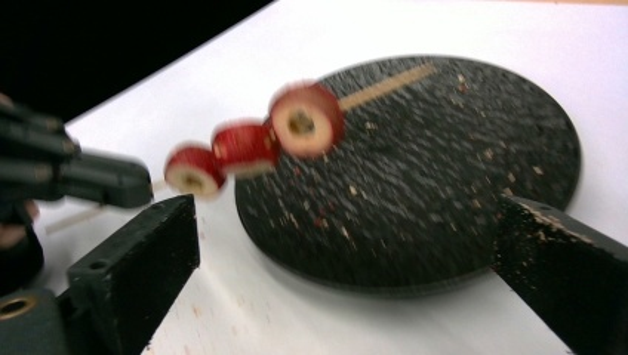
Query: Which one's further back, the surface at (256, 234) or the surface at (437, 30)?
Result: surface at (437, 30)
Query: Compute the depth of the surface at (473, 190) in camera coordinates. Answer in cm.
Result: 18.2
Query: distance the surface at (437, 30) and the surface at (339, 68)
Answer in cm.
Result: 10.9
Query: Range to the surface at (123, 203)? Answer in cm.
Result: 16.5
Query: How far is the surface at (256, 234) located from the surface at (150, 95)? Answer in cm.
Result: 34.7
Query: Is the surface at (339, 68) further away from the camera than the surface at (150, 95)?
Result: no
Query: Distance of the surface at (529, 147) from the lens? Answer in cm.
Result: 18.2
